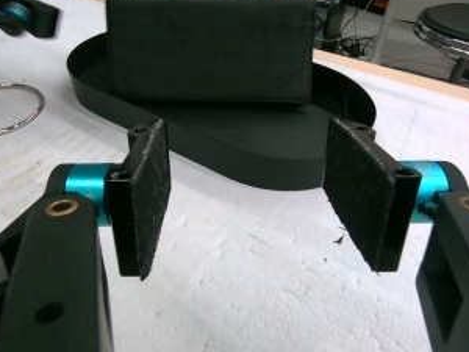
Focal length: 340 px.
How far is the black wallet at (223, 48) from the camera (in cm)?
31.2
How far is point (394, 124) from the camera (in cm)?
30.5
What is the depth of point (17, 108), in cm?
31.2
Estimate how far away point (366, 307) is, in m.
0.177
